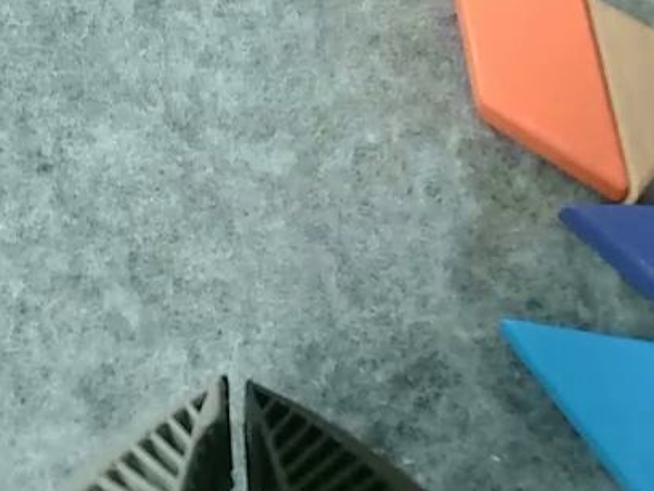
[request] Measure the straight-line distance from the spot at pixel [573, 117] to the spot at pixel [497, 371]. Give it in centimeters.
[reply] Roughly 5.2 cm
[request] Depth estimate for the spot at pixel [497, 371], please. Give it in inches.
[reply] Roughly 5.6 in
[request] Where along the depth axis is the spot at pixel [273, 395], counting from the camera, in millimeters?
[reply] Roughly 122 mm
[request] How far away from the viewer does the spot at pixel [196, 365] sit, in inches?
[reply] Roughly 5.9 in
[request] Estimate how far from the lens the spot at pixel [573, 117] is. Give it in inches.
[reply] Roughly 5.8 in
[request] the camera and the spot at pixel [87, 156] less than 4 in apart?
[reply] No
